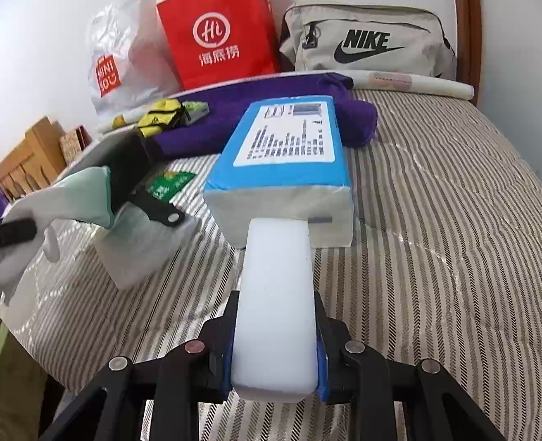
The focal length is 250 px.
### What's the camera depth reading for the spot at x=403, y=107?
A: 340 mm B: 210 mm C: 549 mm
A

### Which is more close to camera, the spot at x=299, y=202 or the spot at x=432, y=53?
A: the spot at x=432, y=53 B: the spot at x=299, y=202
B

### If I drew a straight line from the spot at x=333, y=336 to the spot at x=220, y=327, how long would it be?
A: 9 mm B: 42 mm C: 19 mm
B

